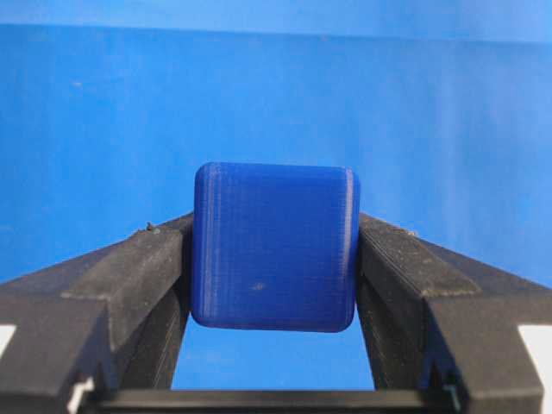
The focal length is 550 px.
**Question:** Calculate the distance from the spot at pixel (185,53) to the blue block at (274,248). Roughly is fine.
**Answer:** 266 mm

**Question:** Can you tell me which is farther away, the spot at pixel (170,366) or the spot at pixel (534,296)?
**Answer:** the spot at pixel (170,366)

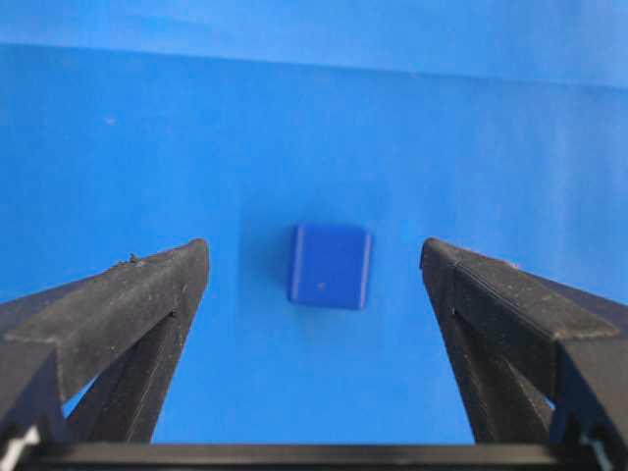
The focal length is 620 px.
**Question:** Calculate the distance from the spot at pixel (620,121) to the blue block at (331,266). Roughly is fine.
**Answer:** 185 mm

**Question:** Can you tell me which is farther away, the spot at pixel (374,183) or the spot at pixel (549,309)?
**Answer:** the spot at pixel (374,183)

